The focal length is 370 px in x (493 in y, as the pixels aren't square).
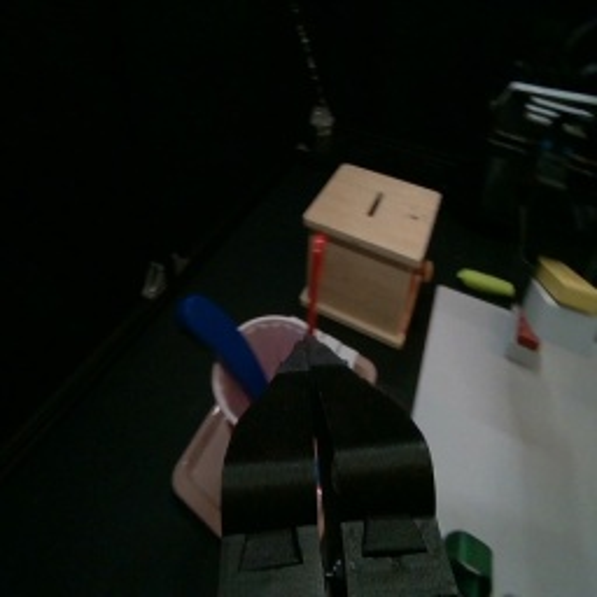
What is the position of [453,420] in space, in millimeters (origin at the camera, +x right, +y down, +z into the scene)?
(166, 97, 393)

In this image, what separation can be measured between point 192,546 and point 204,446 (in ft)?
0.24

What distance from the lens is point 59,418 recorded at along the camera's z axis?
1.229 ft

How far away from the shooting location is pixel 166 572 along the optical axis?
297 mm

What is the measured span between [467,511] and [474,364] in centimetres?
15.0

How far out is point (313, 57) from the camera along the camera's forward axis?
2.595 ft

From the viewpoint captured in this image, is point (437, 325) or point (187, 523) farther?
point (437, 325)

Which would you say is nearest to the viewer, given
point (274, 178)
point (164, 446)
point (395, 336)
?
point (164, 446)

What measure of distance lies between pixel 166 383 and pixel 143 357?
46 mm

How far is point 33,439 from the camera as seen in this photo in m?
0.36

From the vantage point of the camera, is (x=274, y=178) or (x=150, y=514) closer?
(x=150, y=514)

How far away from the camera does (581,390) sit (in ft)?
1.39

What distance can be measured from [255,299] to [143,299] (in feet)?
0.48

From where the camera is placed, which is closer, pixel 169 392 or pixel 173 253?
pixel 169 392

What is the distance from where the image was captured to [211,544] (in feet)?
1.02

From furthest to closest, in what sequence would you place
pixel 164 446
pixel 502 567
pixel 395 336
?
1. pixel 395 336
2. pixel 164 446
3. pixel 502 567

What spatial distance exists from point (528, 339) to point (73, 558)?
492 mm

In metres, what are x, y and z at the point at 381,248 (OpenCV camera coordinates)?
(0.091, -0.044, 0.406)

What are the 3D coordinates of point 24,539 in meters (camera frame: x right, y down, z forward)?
(-0.235, 0.153, 0.309)

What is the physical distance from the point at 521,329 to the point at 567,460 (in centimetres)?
11.8

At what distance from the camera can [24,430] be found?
35.6 centimetres

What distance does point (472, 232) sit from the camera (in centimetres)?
62.4

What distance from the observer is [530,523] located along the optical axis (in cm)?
32.8
